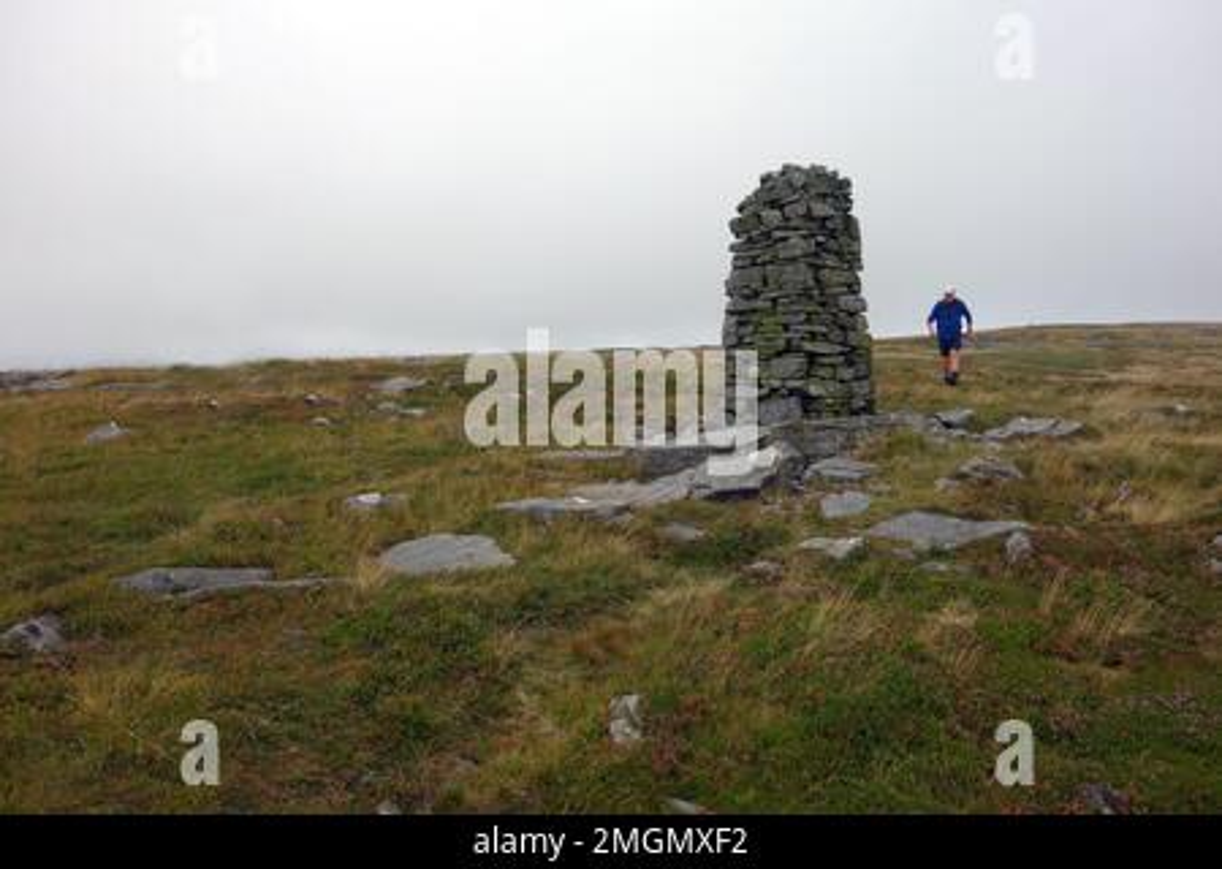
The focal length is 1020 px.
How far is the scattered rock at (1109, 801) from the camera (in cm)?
761.3
